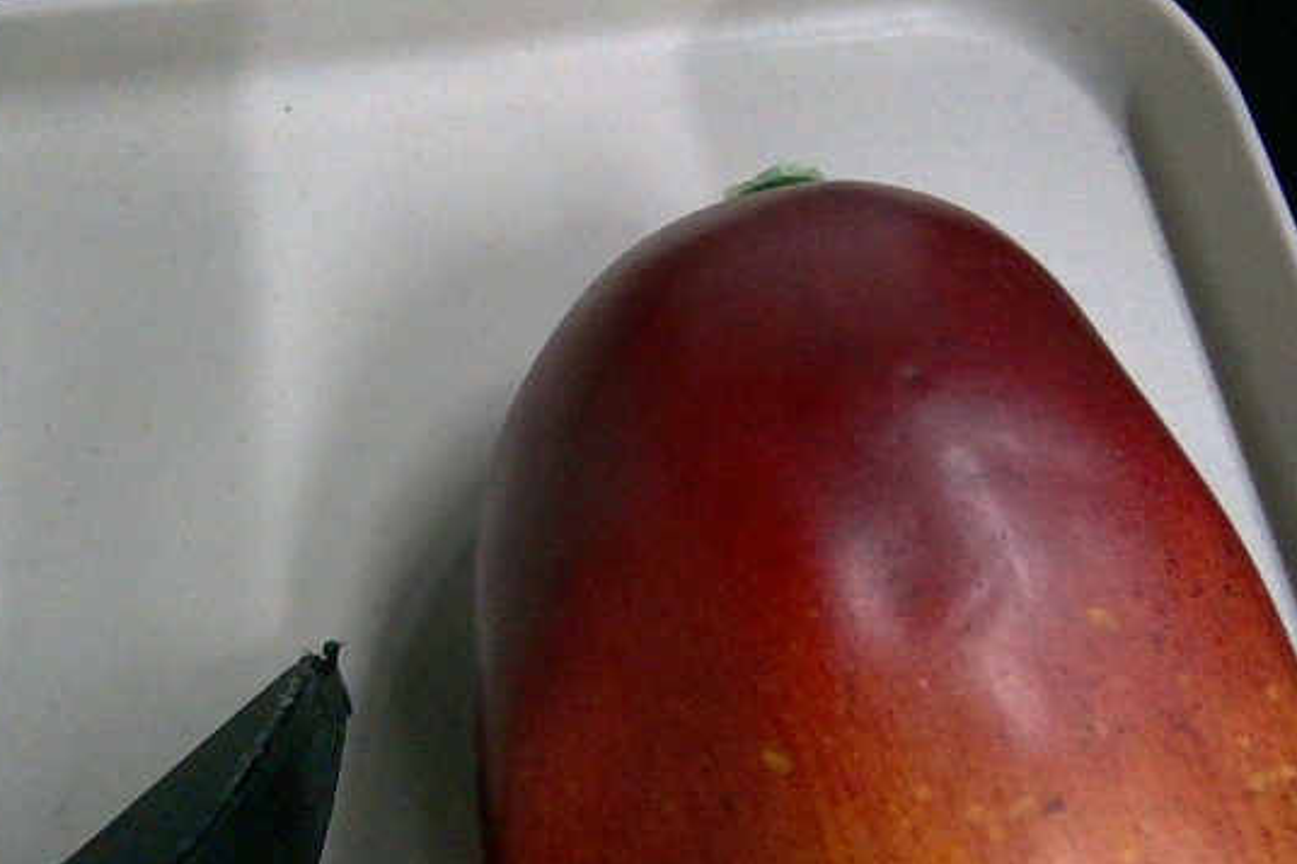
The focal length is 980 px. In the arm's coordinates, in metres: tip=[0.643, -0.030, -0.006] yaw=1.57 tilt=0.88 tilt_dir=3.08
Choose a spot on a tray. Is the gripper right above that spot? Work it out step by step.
Tray: pixel (163, 325)
Going straight down, the gripper lands at: (733, 663)
Error right in the image ≈ -0.066 m
Error up in the image ≈ 0.041 m
Image right, in the arm's axes = (cos(yaw), sin(yaw)) = (cos(1.57), sin(1.57)) = (0.001, 1.000)
Image up, in the arm's axes = (-sin(yaw), cos(yaw)) = (-1.000, 0.001)
Move = error right × image right + error up × image up = -0.066 × (0.001, 1.000) + 0.041 × (-1.000, 0.001) = (-0.041, -0.066) m
Goal = tip + move = (0.643, -0.030) + (-0.041, -0.066) = (0.602, -0.096) m
Distance to move = √((-0.041)² + (-0.066)²) = 0.078 m
Lined up (within 0.02 m)? 0.078 ≥ 0.02, so no
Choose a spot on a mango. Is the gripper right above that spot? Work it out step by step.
Mango: pixel (913, 644)
Going straight down, the gripper lands at: (733, 663)
Error right in the image ≈ 0.006 m
Error up in the image ≈ -0.004 m
Image right, in the arm's axes = (cos(yaw), sin(yaw)) = (cos(1.57), sin(1.57)) = (0.001, 1.000)
Image up, in the arm's axes = (-sin(yaw), cos(yaw)) = (-1.000, 0.001)
Move = error right × image right + error up × image up = 0.006 × (0.001, 1.000) + (-0.004) × (-1.000, 0.001) = (0.004, 0.006) m
Goal = tip + move = (0.643, -0.030) + (0.004, 0.006) = (0.647, -0.024) m
Distance to move = √(0.004² + 0.006²) = 0.007 m
Lined up (within 0.02 m)? 0.007 < 0.02, so yes
